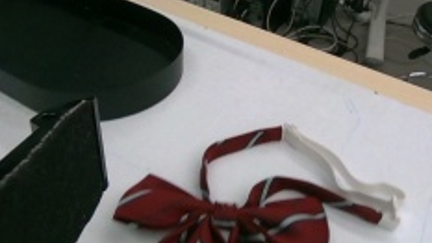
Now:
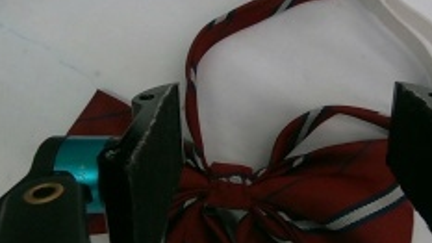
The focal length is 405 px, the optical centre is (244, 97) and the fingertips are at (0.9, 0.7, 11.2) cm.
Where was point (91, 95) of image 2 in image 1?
[144, 176]
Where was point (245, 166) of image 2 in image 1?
[234, 202]
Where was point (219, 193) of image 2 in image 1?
[220, 212]
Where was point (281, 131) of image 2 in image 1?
[252, 187]
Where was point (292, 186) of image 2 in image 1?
[260, 208]
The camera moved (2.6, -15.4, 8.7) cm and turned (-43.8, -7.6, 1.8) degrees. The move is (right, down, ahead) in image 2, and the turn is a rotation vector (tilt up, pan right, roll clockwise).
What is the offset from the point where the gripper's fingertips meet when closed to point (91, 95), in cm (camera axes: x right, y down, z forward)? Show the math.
Match in image 1: (144, 176)
Lens distortion: small
Without the rotation = (144, 176) rotated by (43.8, 7.6, -1.8) degrees = (188, -159)
Disparity in y = -159 - 95 = -254 px
Pixels from centre = -159 - 97 = -256 px
Depth = (focal length * move down - pixels from centre * move ahead) / disparity = (405 * (-15.4) - (-256) * 8.7) / (-254) = (-6237 - (-2227.2)) / (-254) = -4009.8 / (-254) = 15.8 cm
Right of the camera = (x - centre x) * depth / focal length = (91 - 244) * 15.8 / 405 = -6.0 cm
Down from the camera = (y - centre y) * depth / focal length = (95 - 97) * 15.8 / 405 = -0.1 cm
Offset = (right, down, depth) - fingertips = (-6.0, -0.1, 15.8) - (0.9, 0.7, 11.2) = (-6.9, -0.8, 4.6) cm
Between the fingers? no
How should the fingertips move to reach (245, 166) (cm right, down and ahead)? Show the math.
Match in image 1: (234, 202)
Lens distortion: small
Without the rotation = (234, 202) rotated by (43.8, 7.6, -1.8) degrees = (291, -132)
Disparity in y = -132 - 166 = -298 px
Pixels from centre = -132 - 97 = -229 px
Depth = (focal length * move down - pixels from centre * move ahead) / disparity = (405 * (-15.4) - (-229) * 8.7) / (-298) = (-6237 - (-1992.3)) / (-298) = -4244.7 / (-298) = 14.2 cm
Right of the camera = (x - centre x) * depth / focal length = (245 - 244) * 14.2 / 405 = 0.0 cm
Down from the camera = (y - centre y) * depth / focal length = (166 - 97) * 14.2 / 405 = 2.4 cm
Offset = (right, down, depth) - fingertips = (0.0, 2.4, 14.2) - (0.9, 0.7, 11.2) = (-0.9, 1.7, 3.0) cm
Between the fingers? no
